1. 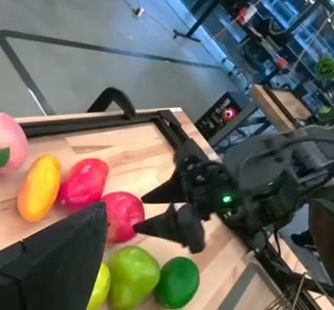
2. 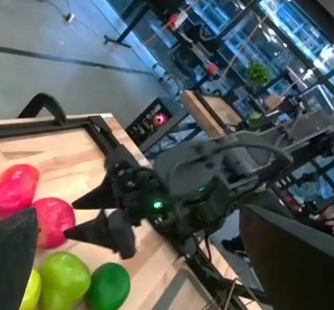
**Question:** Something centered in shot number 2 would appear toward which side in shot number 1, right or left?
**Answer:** right

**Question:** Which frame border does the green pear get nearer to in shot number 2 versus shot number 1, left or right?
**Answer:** left

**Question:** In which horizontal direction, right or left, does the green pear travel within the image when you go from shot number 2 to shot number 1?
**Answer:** right

